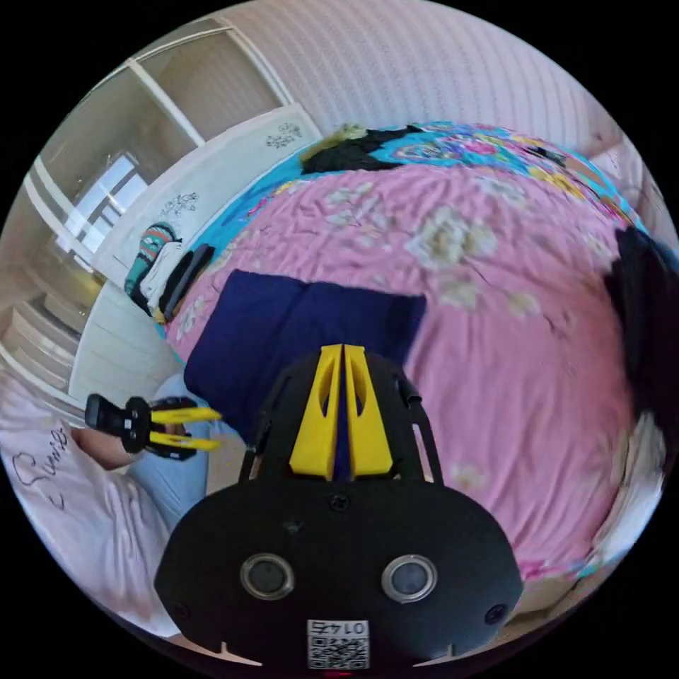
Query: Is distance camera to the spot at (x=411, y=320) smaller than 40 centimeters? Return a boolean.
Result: true
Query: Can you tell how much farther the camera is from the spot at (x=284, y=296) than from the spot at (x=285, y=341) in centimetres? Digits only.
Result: 4.7
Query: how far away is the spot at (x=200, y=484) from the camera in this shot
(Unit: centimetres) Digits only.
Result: 33.4
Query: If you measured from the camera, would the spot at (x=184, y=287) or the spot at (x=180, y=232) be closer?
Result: spot at (x=184, y=287)
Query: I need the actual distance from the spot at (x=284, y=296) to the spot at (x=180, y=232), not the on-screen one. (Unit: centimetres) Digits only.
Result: 104.1
